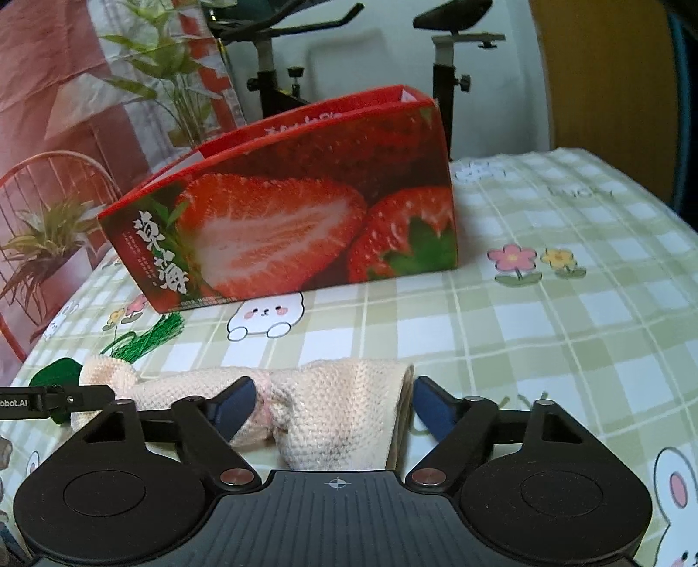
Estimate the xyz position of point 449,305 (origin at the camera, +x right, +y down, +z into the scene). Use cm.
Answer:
(7.8, 0.0, 21.3)

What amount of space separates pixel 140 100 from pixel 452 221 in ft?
2.744

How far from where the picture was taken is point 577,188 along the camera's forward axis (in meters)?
0.284

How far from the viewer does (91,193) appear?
1.816ft

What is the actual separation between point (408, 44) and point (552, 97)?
738mm

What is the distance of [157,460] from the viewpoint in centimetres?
5.7

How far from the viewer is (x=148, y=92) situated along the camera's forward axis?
0.612 metres

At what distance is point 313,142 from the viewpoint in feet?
0.619

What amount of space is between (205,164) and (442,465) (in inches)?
9.02

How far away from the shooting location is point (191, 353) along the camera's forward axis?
0.845 ft

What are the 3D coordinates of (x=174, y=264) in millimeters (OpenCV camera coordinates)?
(-146, -37, 271)

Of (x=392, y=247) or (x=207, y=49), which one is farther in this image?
(x=207, y=49)

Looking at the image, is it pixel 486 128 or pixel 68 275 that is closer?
pixel 68 275

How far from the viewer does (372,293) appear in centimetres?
24.8

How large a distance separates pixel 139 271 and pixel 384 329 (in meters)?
0.242

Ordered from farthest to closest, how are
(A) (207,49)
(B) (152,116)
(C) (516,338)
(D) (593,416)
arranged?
1. (A) (207,49)
2. (B) (152,116)
3. (C) (516,338)
4. (D) (593,416)

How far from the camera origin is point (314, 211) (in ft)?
0.730

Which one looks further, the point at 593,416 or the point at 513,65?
the point at 513,65

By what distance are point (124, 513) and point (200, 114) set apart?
100.6 cm

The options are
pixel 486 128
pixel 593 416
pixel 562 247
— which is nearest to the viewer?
pixel 593 416

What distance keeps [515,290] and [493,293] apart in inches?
0.66

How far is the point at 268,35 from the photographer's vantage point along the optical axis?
0.775 meters

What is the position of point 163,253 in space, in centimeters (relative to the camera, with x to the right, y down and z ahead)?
(-15.5, -4.7, 26.4)
